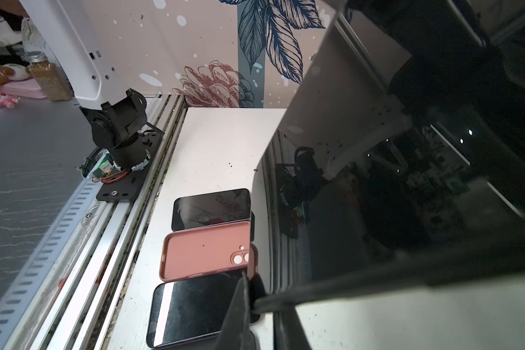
Along the tool's pointing axis, how far past the tip is the pink-edged phone at pixel (201, 251)?
18.1 centimetres.
How far is the black phone at pixel (191, 303) from the end of the gripper fingers?
24.1 centimetres.
Should the jaws be shifted right to match up with the pink-edged phone at pixel (201, 251)? (yes/no)
No.
